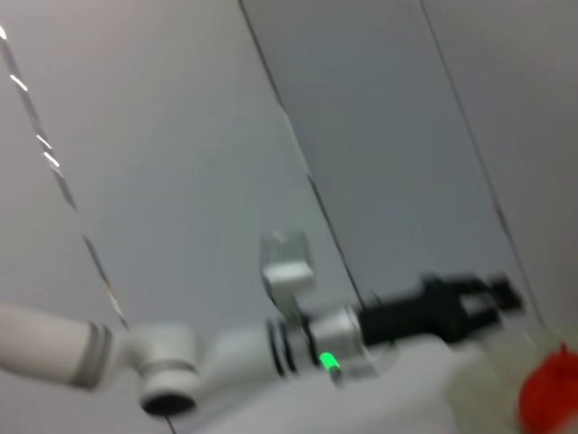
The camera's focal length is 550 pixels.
depth to pixel (403, 201)	82 cm
camera depth of pixel (79, 73)	85 cm
pixel (352, 192) z-depth	93 cm
lens-to-pixel (333, 278) distance	105 cm
